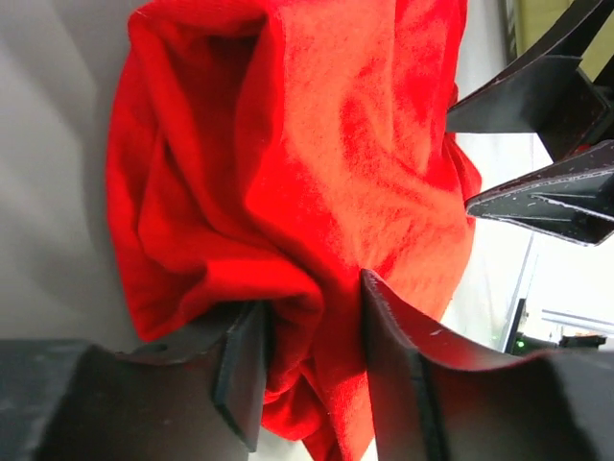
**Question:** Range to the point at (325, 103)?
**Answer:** The camera depth at the point at (325, 103) is 0.121 m.

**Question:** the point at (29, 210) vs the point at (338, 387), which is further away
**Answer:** Of the point at (29, 210) and the point at (338, 387), the one with the larger depth is the point at (338, 387).

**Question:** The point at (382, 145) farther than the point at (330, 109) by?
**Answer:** The range offset of the point at (382, 145) beyond the point at (330, 109) is 0.027 m.

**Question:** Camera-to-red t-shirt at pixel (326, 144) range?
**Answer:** Looking through the camera, the red t-shirt at pixel (326, 144) is about 0.124 m away.

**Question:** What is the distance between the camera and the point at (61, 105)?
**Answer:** In camera coordinates, the point at (61, 105) has a depth of 0.086 m.

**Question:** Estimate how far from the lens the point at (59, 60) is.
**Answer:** The estimated depth of the point at (59, 60) from the camera is 0.085 m.

